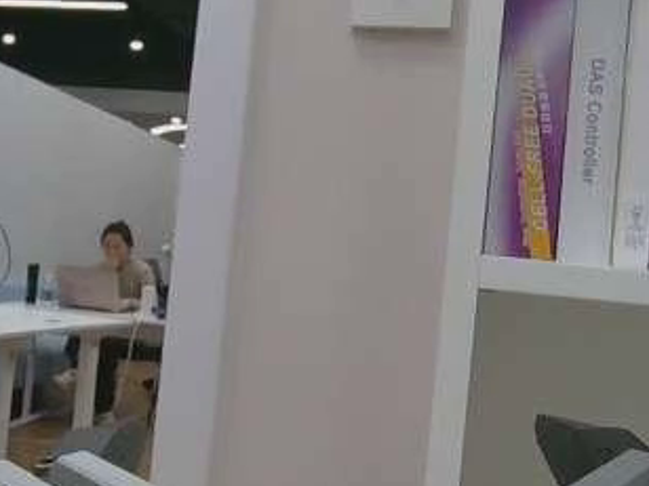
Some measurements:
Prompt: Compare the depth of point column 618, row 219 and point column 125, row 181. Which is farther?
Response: Point column 125, row 181.

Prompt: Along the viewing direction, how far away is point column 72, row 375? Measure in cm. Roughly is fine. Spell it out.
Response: Four hundred forty-three centimetres.

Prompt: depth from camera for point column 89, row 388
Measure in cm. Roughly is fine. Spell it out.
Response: Three hundred fifty-three centimetres.

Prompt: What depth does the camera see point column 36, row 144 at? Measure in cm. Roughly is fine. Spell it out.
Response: Five hundred twenty-four centimetres.

